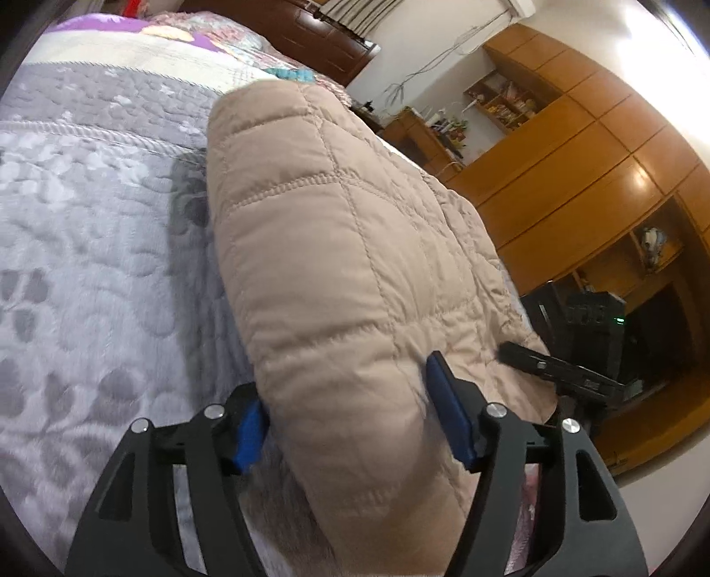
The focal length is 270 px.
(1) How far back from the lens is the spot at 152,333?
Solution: Its depth is about 0.107 meters.
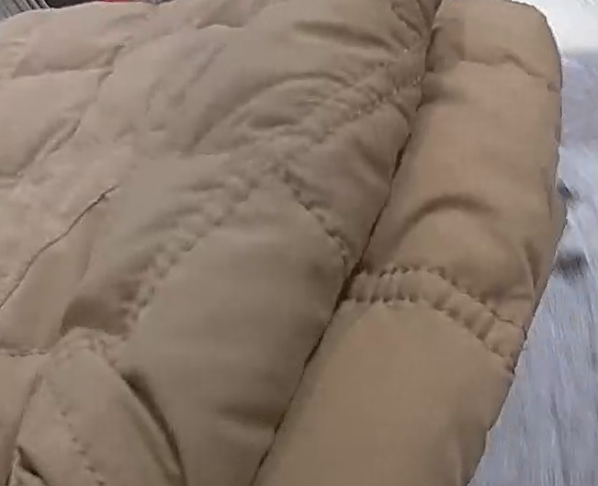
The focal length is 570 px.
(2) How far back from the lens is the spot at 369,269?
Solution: Its depth is about 0.089 meters.
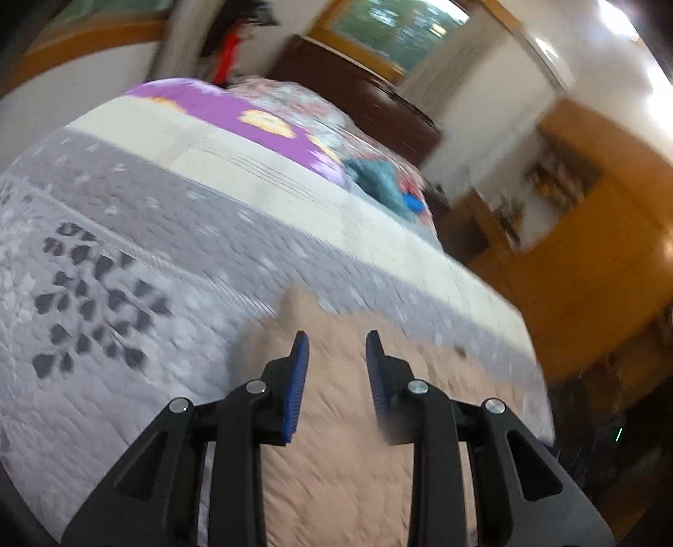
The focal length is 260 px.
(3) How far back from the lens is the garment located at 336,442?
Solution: Its depth is about 0.224 meters.
